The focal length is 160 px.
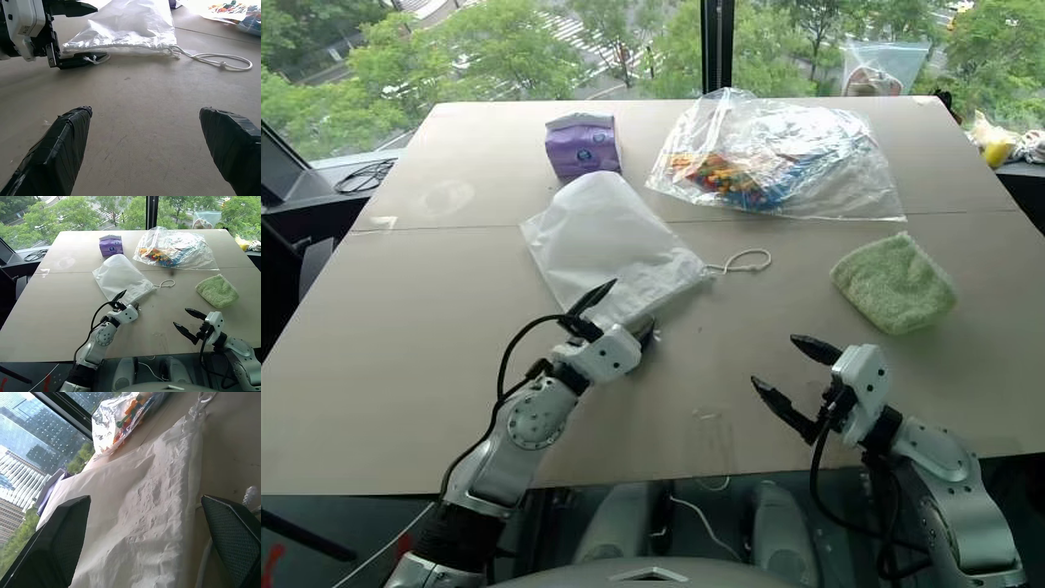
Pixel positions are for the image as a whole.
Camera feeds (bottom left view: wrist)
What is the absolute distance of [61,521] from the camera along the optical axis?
6.4 cm

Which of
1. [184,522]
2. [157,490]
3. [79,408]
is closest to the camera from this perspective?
[184,522]

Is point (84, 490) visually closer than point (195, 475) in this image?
No

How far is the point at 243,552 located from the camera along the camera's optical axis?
6.3cm

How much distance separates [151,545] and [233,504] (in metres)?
0.050

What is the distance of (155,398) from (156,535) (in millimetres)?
315

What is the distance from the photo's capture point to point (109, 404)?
39.3 centimetres

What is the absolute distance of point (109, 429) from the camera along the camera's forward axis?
0.385 meters

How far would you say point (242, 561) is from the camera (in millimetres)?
63

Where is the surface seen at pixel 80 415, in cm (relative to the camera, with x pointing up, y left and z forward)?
(31.0, 20.5, 65.4)

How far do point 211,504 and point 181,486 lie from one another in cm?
3.0

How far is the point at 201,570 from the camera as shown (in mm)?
90

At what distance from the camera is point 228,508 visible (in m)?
0.073

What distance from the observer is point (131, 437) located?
1.240 feet

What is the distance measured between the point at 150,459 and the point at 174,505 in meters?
0.094

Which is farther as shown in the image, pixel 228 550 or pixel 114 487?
pixel 114 487

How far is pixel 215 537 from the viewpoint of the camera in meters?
0.082

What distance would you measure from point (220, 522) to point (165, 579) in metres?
0.039

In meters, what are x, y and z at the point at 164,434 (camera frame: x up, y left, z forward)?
(0.069, -0.041, 0.196)

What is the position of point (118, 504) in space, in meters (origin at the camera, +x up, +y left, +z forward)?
(-0.015, 0.013, 0.183)

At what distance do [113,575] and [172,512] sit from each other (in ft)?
0.189

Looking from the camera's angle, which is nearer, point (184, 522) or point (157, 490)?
point (184, 522)

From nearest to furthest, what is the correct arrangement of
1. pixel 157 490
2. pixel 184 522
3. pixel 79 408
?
pixel 184 522, pixel 157 490, pixel 79 408
